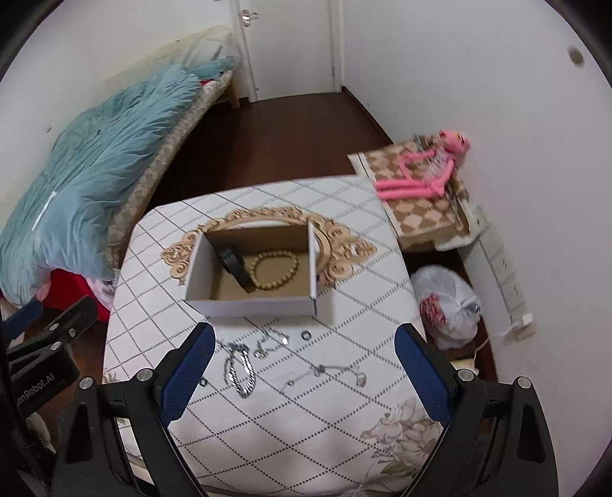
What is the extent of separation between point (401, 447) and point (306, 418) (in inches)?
5.47

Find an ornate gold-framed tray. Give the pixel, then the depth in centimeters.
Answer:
(344, 247), 39.8 centimeters

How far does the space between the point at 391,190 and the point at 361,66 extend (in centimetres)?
137.0

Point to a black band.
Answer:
(232, 266)

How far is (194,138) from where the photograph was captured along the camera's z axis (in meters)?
1.667

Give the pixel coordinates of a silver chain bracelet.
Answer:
[241, 372]

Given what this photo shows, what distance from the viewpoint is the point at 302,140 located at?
4.683 ft

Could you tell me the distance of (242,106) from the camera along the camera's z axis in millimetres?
1962

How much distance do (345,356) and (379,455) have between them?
0.155m

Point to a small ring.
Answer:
(202, 381)

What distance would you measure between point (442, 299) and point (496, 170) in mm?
426

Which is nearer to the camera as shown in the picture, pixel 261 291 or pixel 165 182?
pixel 261 291

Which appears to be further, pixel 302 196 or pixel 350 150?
pixel 350 150

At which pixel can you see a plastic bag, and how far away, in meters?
[447, 305], 0.580 meters

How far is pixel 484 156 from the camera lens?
51.7 cm

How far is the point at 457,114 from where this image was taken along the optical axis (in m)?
0.571

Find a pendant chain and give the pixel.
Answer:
[269, 342]

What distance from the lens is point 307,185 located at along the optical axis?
1.610 ft

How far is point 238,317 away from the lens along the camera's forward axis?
342mm

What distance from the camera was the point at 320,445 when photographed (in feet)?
0.775

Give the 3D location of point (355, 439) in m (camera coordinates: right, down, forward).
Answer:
(0.067, 0.233, 0.236)

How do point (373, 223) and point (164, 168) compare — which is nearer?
point (373, 223)

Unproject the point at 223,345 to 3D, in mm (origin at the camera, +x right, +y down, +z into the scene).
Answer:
(-119, 128, 323)
